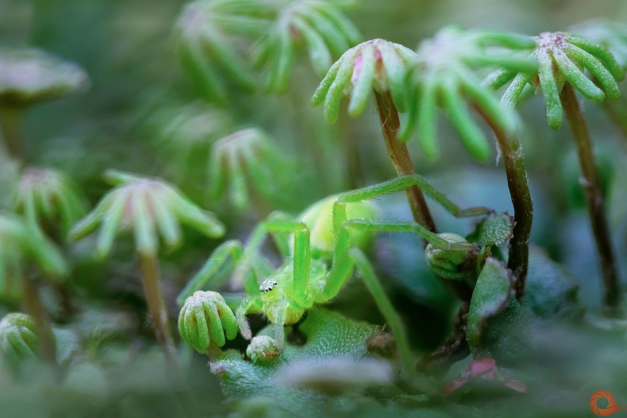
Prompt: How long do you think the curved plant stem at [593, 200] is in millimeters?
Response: 16 mm

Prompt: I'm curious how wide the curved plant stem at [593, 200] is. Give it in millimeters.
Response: 1 mm

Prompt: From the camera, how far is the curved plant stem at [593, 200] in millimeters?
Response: 60 mm

